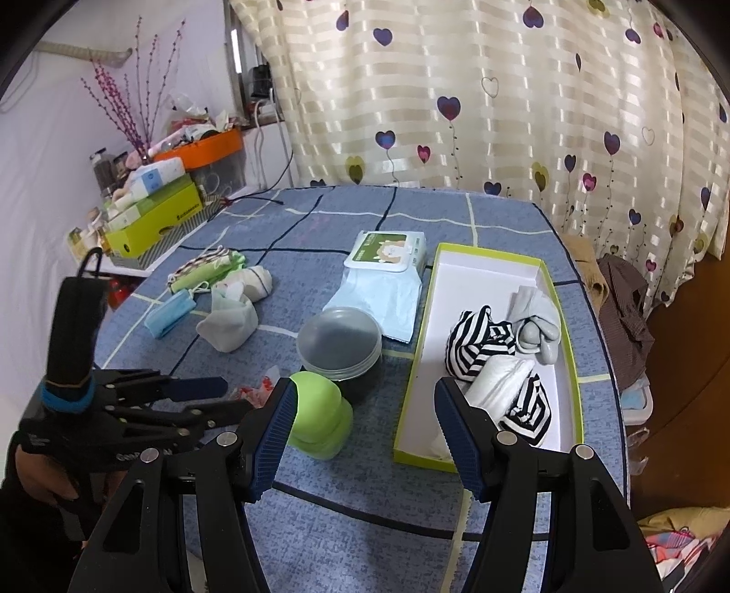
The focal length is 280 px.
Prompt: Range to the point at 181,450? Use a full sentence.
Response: The camera sees the point at 181,450 at a depth of 115 millimetres.

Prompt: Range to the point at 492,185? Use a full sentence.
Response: The camera sees the point at 492,185 at a depth of 598 millimetres.

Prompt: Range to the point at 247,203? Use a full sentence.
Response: The camera sees the point at 247,203 at a depth of 651 millimetres.

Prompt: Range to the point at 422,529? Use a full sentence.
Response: The camera sees the point at 422,529 at a depth of 154 millimetres.

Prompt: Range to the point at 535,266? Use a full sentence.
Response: The camera sees the point at 535,266 at a depth of 333 millimetres.

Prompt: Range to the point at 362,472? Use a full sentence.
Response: The camera sees the point at 362,472 at a depth of 195 millimetres.

